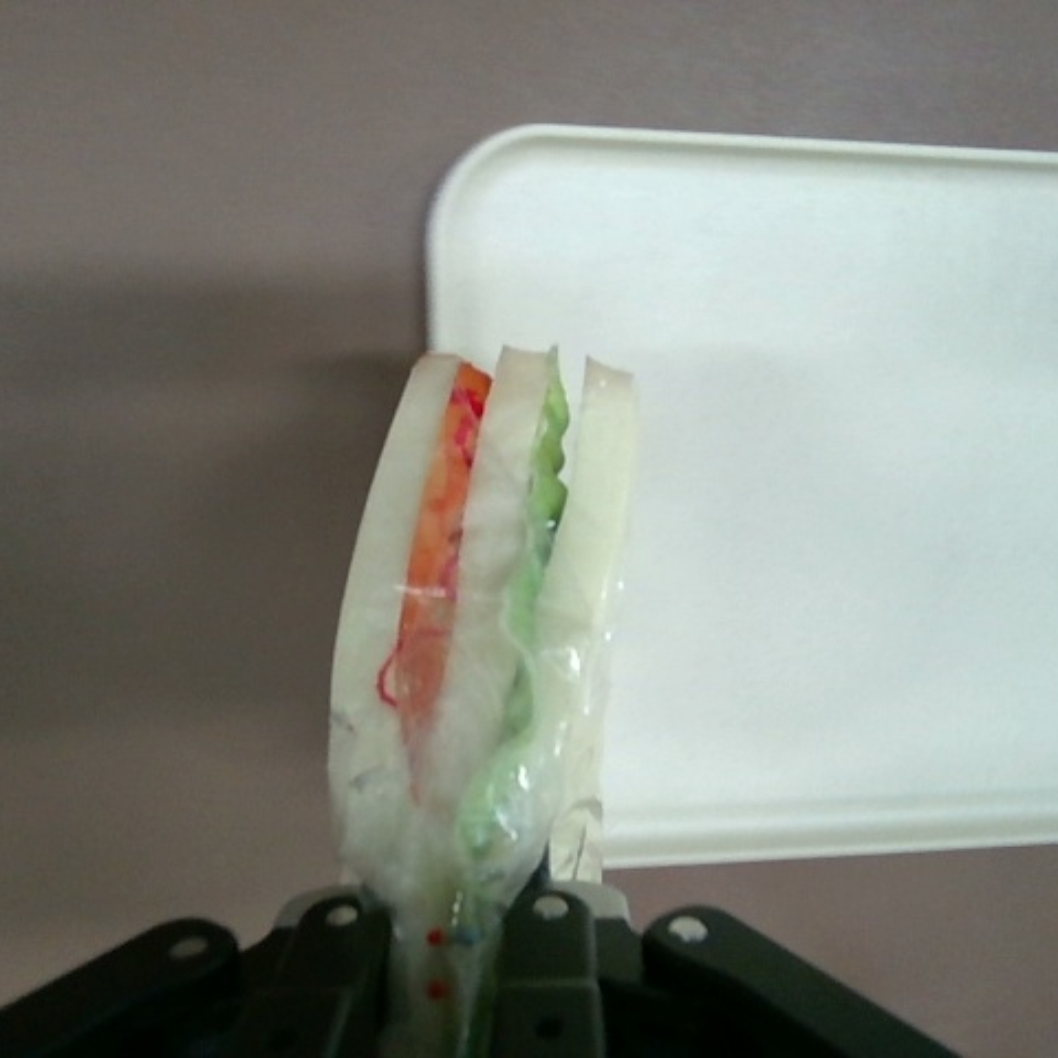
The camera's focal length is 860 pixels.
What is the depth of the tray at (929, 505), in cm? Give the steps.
Physical size ~ 27.7 cm
Opposite edges: (854, 144), (854, 854)
Apparent size = 854 - 144 = 710 px
Depth = focal length * physical size / apparent size = 860 * 27.7 / 710 = 33.6 cm
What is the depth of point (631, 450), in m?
0.161
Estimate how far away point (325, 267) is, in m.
0.267
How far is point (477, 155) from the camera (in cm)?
25.9
